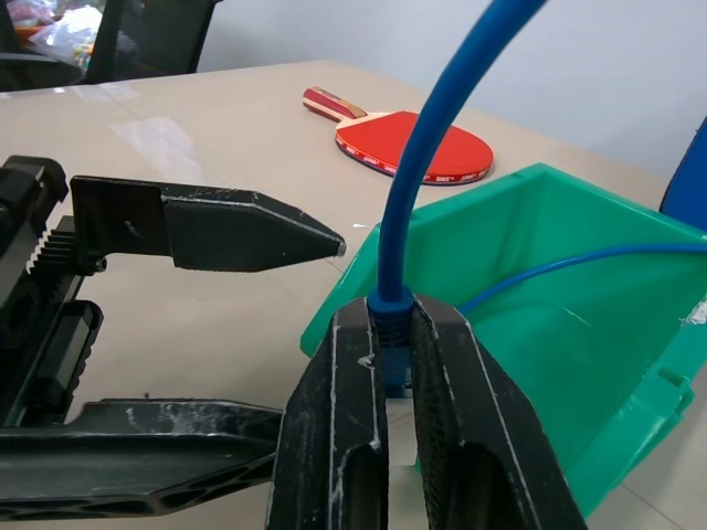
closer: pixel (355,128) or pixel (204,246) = Pixel (204,246).
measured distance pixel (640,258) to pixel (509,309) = 72mm.
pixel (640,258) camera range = 230mm.
